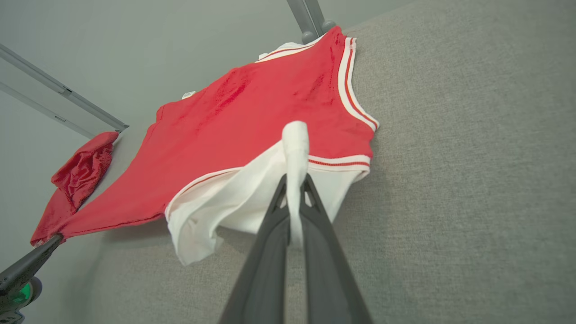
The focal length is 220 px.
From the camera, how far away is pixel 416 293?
0.447 feet

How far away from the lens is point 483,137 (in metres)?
0.160

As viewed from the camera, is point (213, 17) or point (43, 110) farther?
point (43, 110)

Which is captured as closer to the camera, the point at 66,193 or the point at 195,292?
the point at 195,292

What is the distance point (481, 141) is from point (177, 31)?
0.768 meters

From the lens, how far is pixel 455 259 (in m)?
0.135

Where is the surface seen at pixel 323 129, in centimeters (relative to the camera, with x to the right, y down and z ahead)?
(3.6, -3.0, 21.3)

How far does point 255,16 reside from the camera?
597 millimetres

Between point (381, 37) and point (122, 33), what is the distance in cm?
77.1

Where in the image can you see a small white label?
[187, 95]

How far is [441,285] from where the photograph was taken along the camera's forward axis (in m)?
0.132

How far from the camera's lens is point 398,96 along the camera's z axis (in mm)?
210

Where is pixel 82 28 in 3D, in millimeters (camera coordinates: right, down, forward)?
(-631, -412, 645)

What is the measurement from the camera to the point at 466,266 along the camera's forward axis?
5.14 inches

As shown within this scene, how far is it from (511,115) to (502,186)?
2.37 inches

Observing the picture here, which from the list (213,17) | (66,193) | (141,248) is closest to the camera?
(141,248)

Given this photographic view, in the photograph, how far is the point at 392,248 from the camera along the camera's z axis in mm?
153

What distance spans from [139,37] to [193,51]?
6.50 inches
